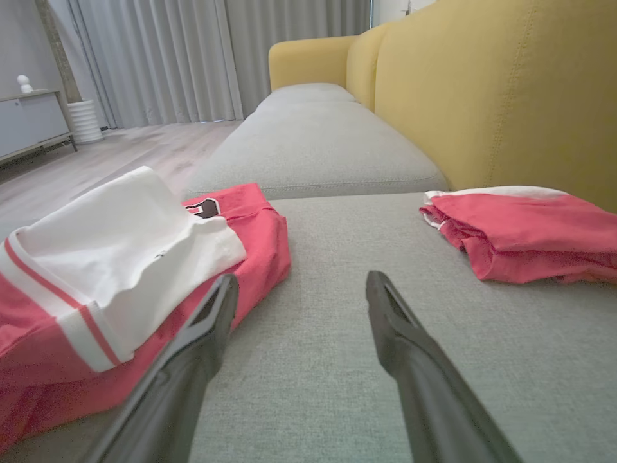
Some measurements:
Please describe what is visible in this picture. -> Two dark gripper fingers extend over a sofa with a grey seat and a yellow backrest, on which red and white garments lie at the left and right, with grey curtains and a pale floor in the background.
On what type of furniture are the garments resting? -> A grey-seated sofa.
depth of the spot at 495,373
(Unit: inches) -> 7.2
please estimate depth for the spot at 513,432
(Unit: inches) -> 6.1
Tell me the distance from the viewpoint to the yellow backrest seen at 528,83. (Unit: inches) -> 19.7
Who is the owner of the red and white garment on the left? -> The owner of the garment cannot be determined from the photo.
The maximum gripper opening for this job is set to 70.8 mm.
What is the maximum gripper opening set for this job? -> The maximum gripper opening is set to 70.8 mm.
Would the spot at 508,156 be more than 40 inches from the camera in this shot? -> no
